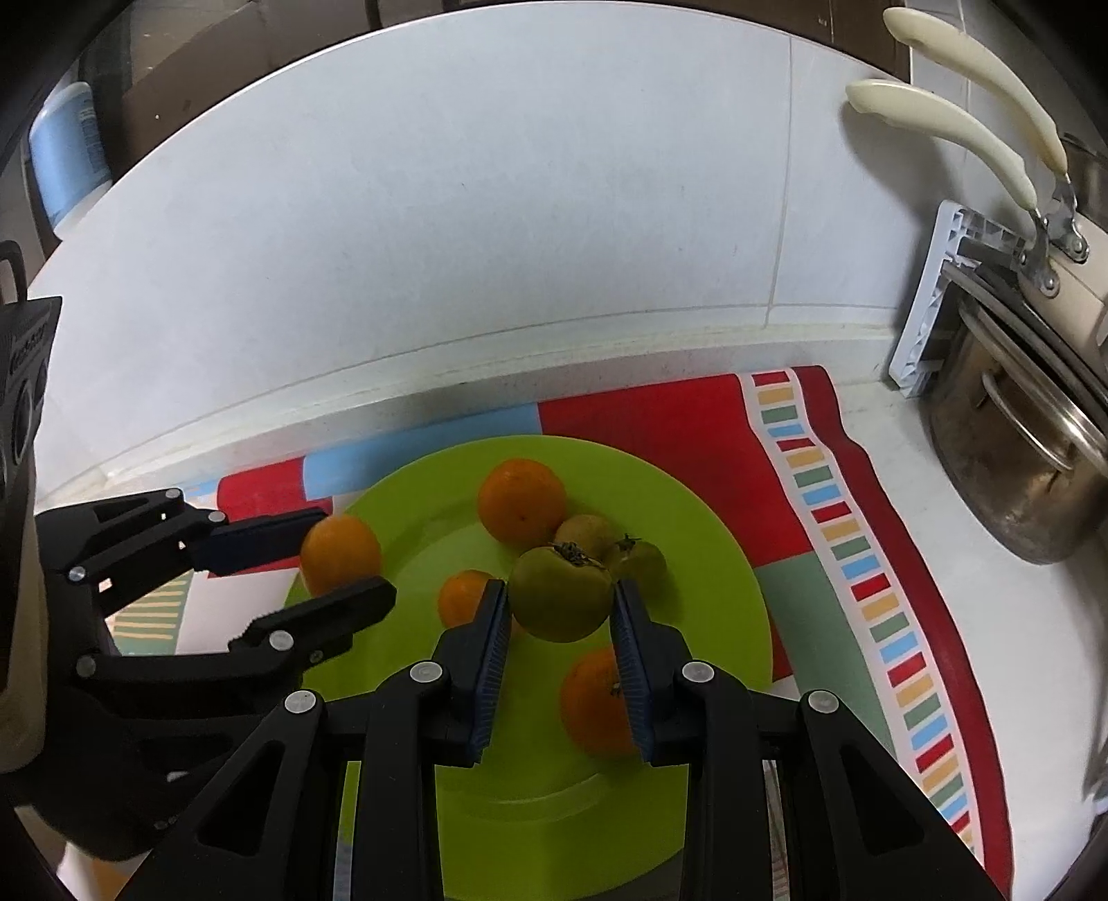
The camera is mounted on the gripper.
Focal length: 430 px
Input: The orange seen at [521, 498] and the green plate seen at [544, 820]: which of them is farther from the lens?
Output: The orange
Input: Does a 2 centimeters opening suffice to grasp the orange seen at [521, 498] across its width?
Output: Nope
